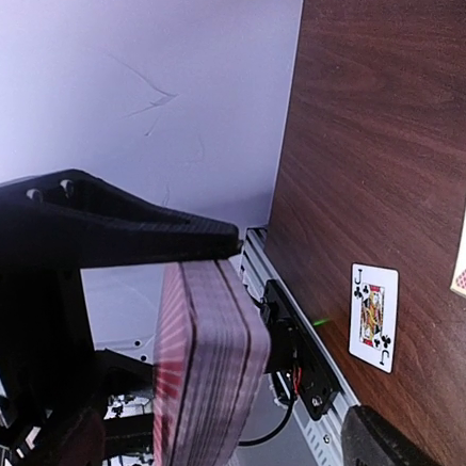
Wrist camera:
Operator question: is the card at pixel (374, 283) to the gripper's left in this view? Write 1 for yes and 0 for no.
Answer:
0
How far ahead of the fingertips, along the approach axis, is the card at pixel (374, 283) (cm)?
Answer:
19 cm.
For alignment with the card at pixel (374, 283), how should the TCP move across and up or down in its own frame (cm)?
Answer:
13 cm right, then 7 cm down.
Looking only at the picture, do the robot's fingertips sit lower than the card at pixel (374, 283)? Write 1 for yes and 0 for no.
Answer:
1.
